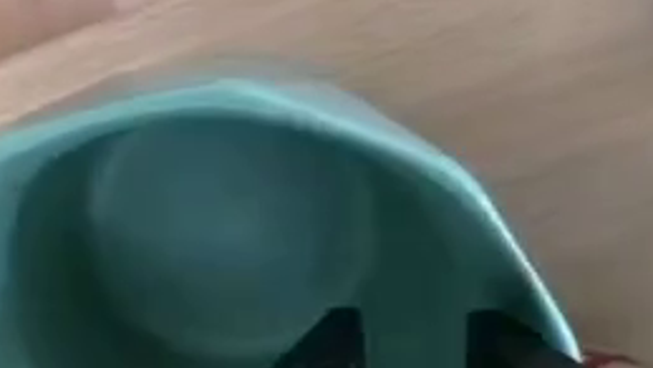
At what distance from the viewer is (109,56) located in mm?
177

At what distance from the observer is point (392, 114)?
0.185 m

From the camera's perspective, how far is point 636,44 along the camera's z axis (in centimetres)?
18.6

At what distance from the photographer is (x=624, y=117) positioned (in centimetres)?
19.0

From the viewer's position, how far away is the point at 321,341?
0.091m

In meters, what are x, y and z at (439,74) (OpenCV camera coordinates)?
(0.026, -0.024, 0.184)

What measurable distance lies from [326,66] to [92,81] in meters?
0.050

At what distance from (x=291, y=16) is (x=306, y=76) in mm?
13

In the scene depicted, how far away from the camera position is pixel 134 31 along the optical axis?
6.93 inches

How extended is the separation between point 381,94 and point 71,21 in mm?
88

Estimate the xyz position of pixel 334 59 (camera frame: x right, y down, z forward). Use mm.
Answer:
(2, -27, 181)

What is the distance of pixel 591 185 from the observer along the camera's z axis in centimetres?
19.4

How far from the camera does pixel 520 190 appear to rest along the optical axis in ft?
0.632

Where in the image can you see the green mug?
(165, 253)
